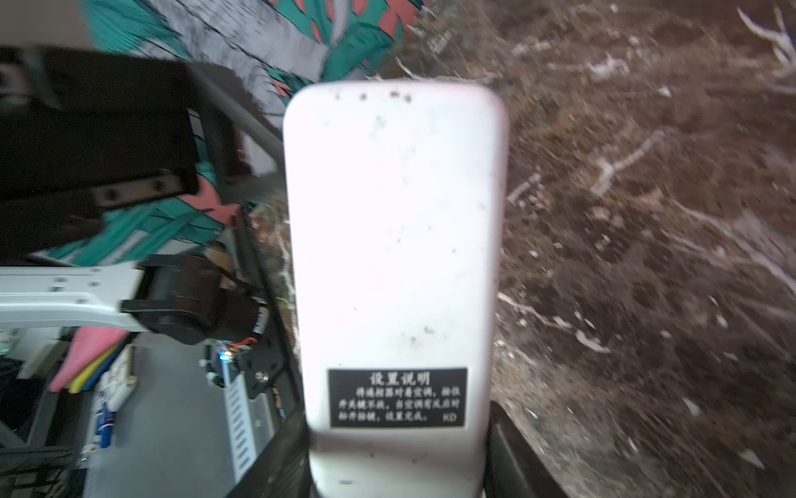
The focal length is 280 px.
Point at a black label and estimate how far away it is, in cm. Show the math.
Pixel: (397, 397)
Endpoints: (329, 399), (466, 397)
Apparent size = sqrt((466 - 329)**2 + (399 - 397)**2) = 137 px
Physical size ~ 3.6 cm
Depth = focal length * physical size / apparent size = 280 * 3.6 / 137 = 7.4 cm
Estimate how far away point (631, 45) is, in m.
0.280
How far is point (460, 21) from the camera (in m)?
0.453
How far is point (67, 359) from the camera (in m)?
0.716
